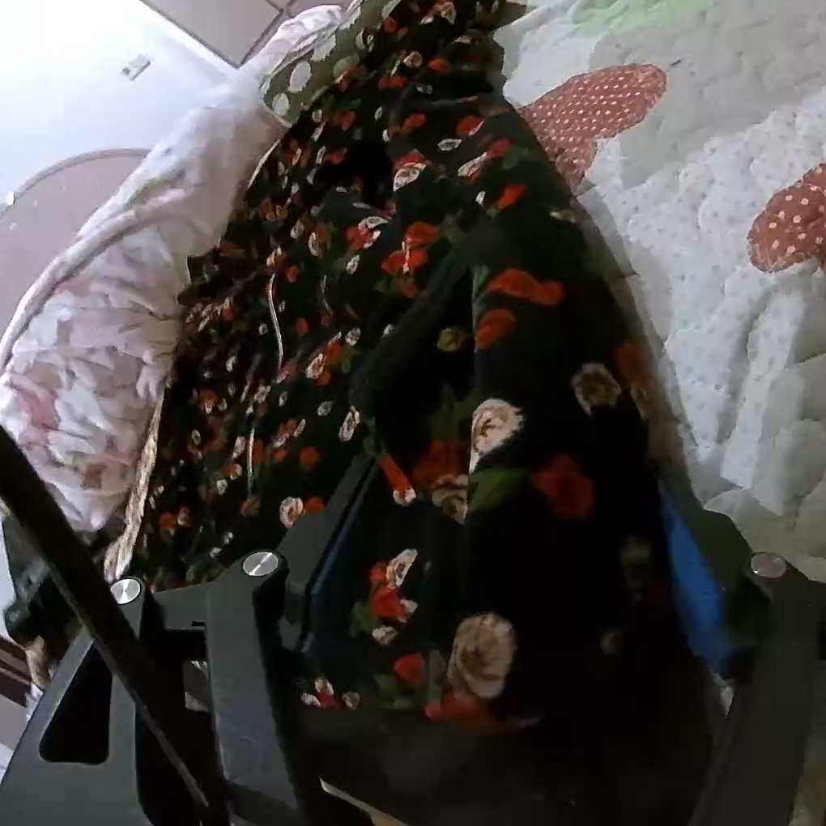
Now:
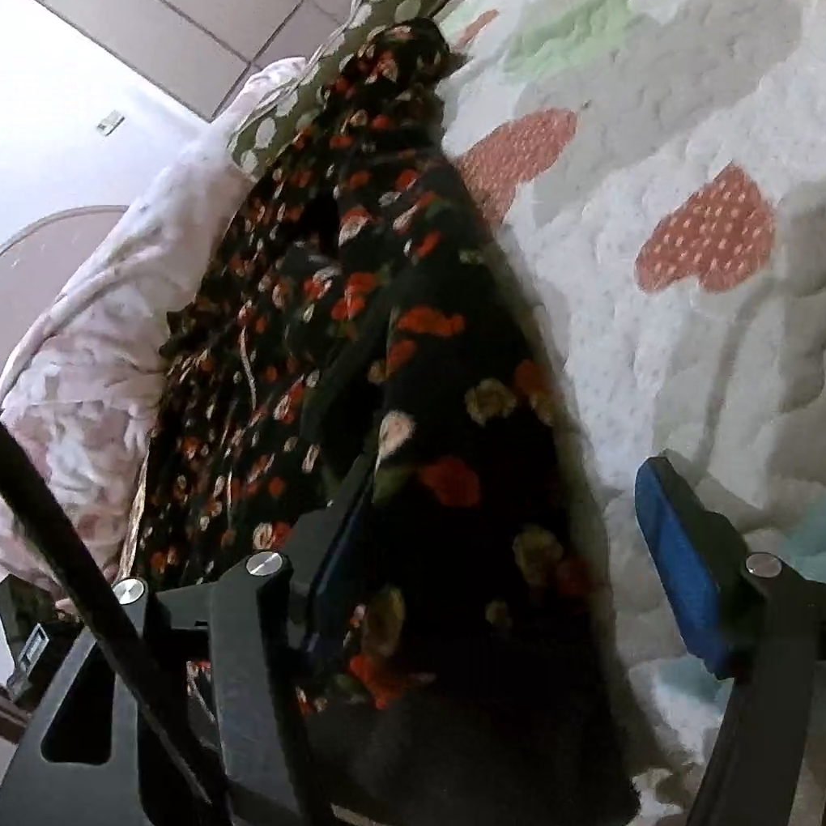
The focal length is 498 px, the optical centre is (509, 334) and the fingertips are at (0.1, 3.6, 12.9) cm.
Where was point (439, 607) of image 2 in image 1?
[546, 637]
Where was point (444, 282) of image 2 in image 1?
[534, 241]
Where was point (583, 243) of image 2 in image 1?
[683, 209]
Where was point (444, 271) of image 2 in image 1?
[534, 229]
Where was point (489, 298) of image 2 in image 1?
[583, 263]
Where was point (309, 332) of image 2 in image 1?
[352, 285]
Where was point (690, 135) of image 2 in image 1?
[799, 107]
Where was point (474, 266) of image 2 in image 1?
[567, 226]
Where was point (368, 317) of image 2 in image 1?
[436, 274]
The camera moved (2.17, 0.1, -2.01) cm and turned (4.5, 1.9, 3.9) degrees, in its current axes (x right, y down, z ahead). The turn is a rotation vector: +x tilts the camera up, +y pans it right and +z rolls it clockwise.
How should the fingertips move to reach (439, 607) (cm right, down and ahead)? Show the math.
In image 1: (546, 637)
Lens distortion: too large to triangulate
Depth ≈ 9.0 cm
Right of the camera ≈ -1.4 cm
Down from the camera ≈ 5.5 cm
From the fingertips = (right, down, depth) − fingertips = (-1.4, 5.5, 9.0) − (0.1, 3.6, 12.9) = (-1.5, 1.9, -3.9) cm
Would the fingertips close on that exact spot? maybe
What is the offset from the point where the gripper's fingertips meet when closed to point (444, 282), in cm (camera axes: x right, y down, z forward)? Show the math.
In image 1: (534, 241)
Lens distortion: small
Corrected for the turn = (534, 241) rotated by (-4.5, -1.9, -3.9) degrees = (512, 280)
Shift in x = 512 − 444 = 68 px
Pixels from centre = 512 − 509 = 3 px
Depth = (focal length × move right − pixels from centre × move ahead) ÷ shift = (498 × 2.17 − 3 × (-2.01)) ÷ 68 = (1080.66 − (-6.03)) ÷ 68 = 1086.69 ÷ 68 = 16.0 cm
Right of the camera = (x − centre x) × depth ÷ focal length = (444 − 509) × 16.0 ÷ 498 = -2.1 cm
Down from the camera = (y − centre y) × depth ÷ focal length = (282 − 334) × 16.0 ÷ 498 = -1.7 cm
From the fingertips = (right, down, depth) − fingertips = (-2.1, -1.7, 16.0) − (0.1, 3.6, 12.9) = (-2.2, -5.3, 3.1) cm
Would the fingertips close on that exact spot? no
